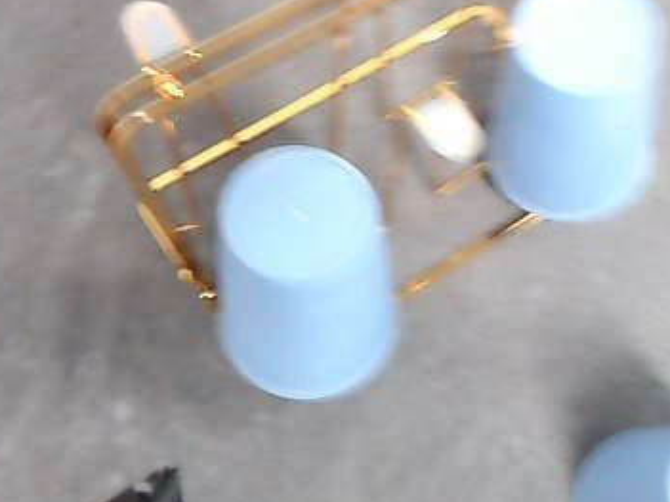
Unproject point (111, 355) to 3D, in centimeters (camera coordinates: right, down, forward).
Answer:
(-11.3, 5.4, 46.3)

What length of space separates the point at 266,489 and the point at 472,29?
29.3 centimetres

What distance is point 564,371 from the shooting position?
1.478 feet

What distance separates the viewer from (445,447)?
43.9cm

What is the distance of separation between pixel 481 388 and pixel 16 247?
0.256 metres

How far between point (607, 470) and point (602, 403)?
3.11 inches

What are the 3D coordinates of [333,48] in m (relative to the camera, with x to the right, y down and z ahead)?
(-0.001, -0.119, 0.521)

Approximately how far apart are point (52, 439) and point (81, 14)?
0.804 ft

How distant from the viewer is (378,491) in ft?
1.421

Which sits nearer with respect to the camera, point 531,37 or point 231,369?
point 531,37

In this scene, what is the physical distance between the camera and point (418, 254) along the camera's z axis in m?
0.476

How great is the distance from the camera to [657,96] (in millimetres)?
507

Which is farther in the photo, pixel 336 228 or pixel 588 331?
pixel 588 331

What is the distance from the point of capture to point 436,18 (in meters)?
0.528

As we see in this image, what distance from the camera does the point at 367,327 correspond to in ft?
1.199

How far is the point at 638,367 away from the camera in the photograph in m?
0.450

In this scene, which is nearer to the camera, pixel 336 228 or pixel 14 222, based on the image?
pixel 336 228

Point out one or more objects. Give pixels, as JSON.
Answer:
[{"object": "rack", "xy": [338, 16]}]
